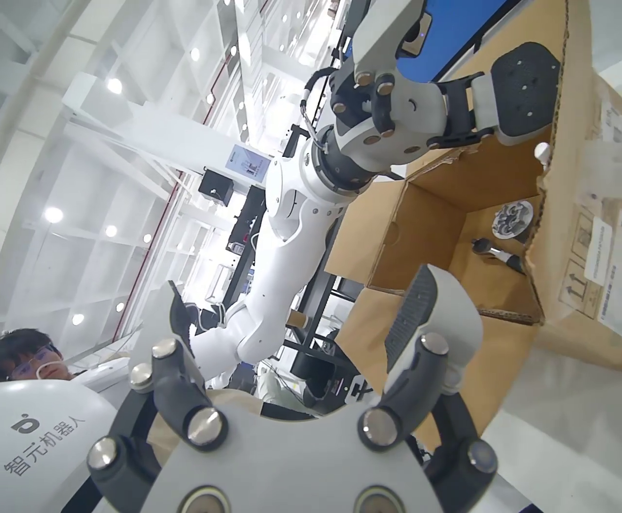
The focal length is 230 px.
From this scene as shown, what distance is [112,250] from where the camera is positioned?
431.6 centimetres

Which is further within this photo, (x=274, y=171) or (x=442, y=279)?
(x=274, y=171)

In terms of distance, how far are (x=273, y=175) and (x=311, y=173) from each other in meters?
0.086

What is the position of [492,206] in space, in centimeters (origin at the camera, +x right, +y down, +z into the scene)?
(34.9, -10.1, 40.9)

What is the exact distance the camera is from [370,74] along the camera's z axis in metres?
0.106

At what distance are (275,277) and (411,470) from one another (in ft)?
0.912

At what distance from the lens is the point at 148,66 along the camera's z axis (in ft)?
10.517

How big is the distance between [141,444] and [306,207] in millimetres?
230

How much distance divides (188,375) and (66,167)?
4.551 metres

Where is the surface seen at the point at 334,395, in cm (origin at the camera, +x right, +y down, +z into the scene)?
(19.8, 86.1, 149.4)

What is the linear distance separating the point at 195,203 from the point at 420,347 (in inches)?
239.37

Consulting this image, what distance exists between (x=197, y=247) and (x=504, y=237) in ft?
20.245

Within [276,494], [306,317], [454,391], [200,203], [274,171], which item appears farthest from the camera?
[200,203]

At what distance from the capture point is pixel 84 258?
12.574ft

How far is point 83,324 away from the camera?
419.6 cm

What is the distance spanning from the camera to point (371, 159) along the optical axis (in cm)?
17.2

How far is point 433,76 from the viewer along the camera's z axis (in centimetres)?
213.8

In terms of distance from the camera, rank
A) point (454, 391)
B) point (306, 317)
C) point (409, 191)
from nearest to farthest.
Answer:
point (454, 391)
point (409, 191)
point (306, 317)

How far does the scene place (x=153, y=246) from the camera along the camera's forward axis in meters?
5.160

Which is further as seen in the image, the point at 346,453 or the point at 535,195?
the point at 535,195

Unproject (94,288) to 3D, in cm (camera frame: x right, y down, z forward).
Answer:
(-387.7, 50.9, 422.8)

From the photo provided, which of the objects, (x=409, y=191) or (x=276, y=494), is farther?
(x=409, y=191)

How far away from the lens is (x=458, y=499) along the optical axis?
0.176ft
